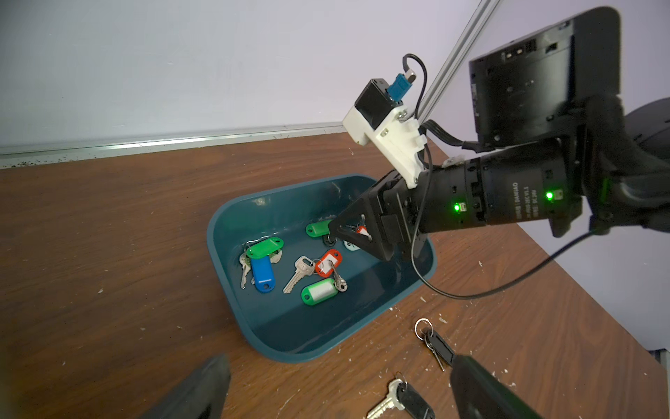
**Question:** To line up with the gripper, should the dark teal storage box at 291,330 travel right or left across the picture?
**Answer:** right

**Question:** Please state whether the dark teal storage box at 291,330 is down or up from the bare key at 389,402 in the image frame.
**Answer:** up

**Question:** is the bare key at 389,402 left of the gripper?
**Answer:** no

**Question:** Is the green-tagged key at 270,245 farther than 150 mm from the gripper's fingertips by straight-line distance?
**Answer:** yes

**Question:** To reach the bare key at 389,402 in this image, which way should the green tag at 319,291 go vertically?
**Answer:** down

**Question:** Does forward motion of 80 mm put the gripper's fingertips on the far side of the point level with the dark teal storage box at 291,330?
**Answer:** no

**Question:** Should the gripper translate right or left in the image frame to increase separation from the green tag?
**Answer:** right

